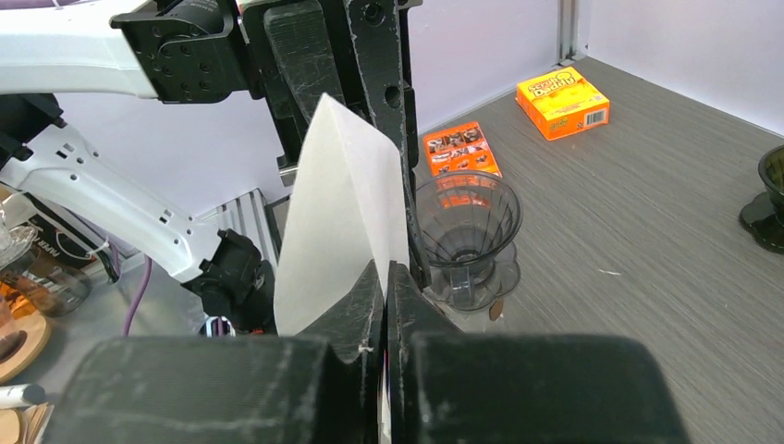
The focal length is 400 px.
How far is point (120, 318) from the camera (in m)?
0.661
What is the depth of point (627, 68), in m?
0.763
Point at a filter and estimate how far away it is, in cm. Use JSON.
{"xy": [469, 210], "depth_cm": 36.0}
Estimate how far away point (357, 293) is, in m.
0.106
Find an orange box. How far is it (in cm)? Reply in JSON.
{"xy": [564, 105], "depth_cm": 65.7}
